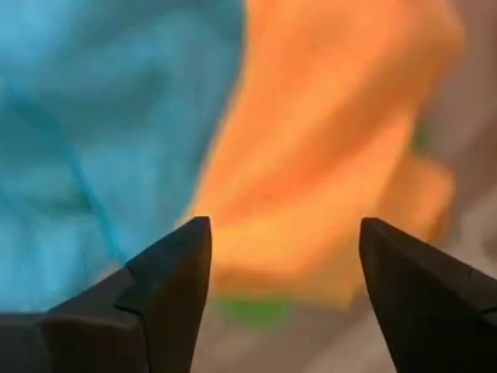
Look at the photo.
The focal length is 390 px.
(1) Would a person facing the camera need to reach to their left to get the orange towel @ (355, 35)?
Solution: Yes.
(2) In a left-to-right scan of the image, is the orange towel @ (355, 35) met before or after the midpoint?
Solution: After.
